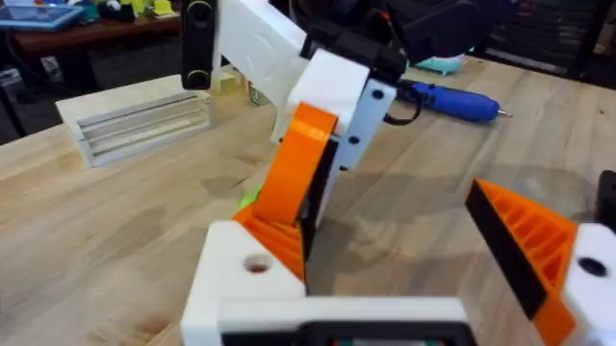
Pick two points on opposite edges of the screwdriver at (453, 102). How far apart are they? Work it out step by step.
Actual size: about 4.5 cm
Endpoints: (451, 115), (457, 89)
Size in the image = sqrt((457 - 451)^2 + (115 - 89)^2) = 27 px
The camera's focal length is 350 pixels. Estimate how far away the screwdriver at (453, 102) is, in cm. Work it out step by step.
Distance from the camera = focal length * actual size / size in the image = 350 * 4.5 / 27 = 58.3 cm
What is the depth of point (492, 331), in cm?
30.4
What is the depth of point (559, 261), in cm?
11.7
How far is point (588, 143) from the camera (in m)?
0.57
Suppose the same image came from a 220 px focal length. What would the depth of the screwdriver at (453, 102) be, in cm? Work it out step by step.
Distance from the camera = focal length * actual size / size in the image = 220 * 4.5 / 27 = 36.7 cm
